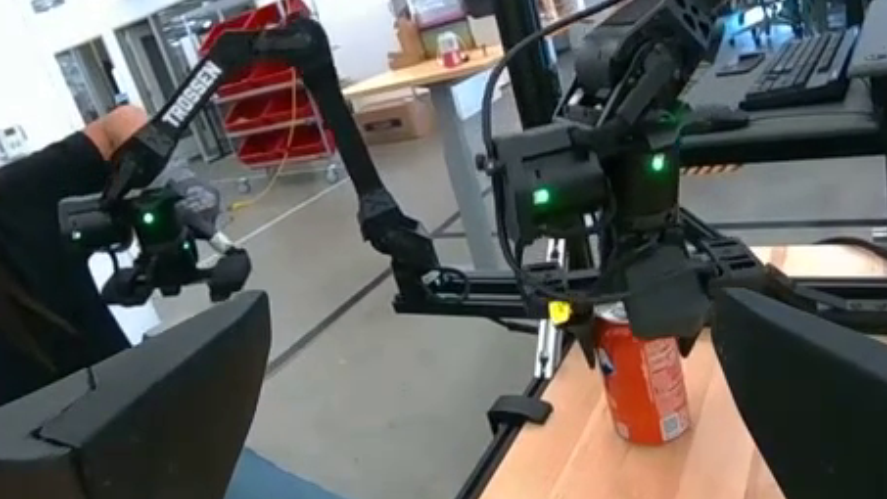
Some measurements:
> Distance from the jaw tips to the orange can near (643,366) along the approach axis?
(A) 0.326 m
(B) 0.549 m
A
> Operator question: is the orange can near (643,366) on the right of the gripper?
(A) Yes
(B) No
A
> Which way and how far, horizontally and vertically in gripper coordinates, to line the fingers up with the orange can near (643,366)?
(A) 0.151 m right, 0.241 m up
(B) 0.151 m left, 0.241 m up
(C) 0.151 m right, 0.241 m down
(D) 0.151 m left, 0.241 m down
C
